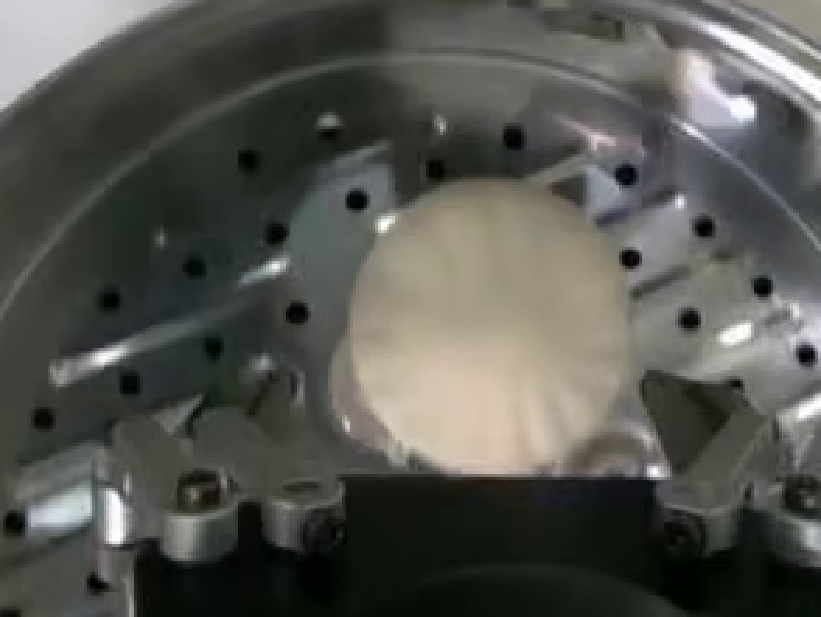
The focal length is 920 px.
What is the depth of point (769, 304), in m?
0.27
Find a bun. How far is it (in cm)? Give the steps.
Pixel: (491, 332)
Edges: (348, 326), (626, 326)
Apparent size = 626 - 348 = 278 px
Physical size ≈ 7.0 cm
Distance from the camera = focal length · physical size / apparent size = 920 · 7.0 / 278 = 23.2 cm
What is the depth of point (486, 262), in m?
0.23
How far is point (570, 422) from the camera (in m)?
0.23
